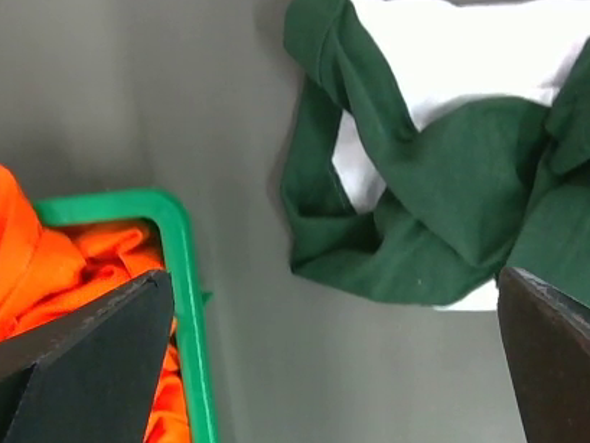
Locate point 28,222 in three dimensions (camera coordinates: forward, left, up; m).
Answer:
(0.241, 0.111, 0.000)

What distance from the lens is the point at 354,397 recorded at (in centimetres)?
32.7

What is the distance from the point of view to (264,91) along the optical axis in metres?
0.300

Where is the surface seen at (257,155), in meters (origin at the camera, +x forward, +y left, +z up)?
(0.306, 0.020, 0.036)

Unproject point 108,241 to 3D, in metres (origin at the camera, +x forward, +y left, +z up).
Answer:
(0.259, 0.083, -0.009)

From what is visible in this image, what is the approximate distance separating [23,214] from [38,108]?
91 mm

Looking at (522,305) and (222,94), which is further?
(222,94)

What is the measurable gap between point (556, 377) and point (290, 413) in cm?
24.4

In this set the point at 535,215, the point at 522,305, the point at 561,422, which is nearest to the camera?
the point at 561,422

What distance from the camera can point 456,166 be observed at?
0.255m

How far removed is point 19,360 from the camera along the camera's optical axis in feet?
0.292

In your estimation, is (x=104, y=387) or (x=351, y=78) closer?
(x=104, y=387)

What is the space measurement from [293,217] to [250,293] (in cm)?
5.8

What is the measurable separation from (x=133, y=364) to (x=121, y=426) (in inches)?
0.50

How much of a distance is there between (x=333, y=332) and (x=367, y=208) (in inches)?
2.91

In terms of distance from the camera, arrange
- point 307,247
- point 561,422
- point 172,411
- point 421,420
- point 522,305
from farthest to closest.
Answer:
point 421,420 > point 307,247 > point 172,411 > point 522,305 > point 561,422

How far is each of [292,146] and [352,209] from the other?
1.84 inches

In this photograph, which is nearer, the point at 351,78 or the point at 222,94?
the point at 351,78

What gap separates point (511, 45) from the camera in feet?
0.835

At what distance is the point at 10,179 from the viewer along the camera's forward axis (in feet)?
0.806

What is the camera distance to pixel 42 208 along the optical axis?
25.3cm

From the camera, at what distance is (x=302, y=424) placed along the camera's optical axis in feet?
1.089

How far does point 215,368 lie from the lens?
328mm
